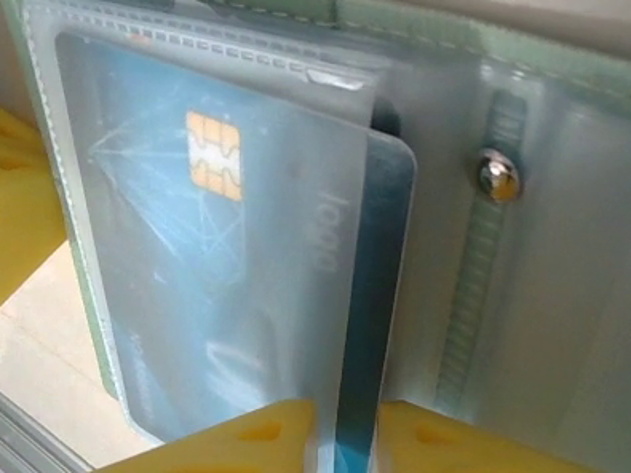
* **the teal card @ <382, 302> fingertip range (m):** 0.026
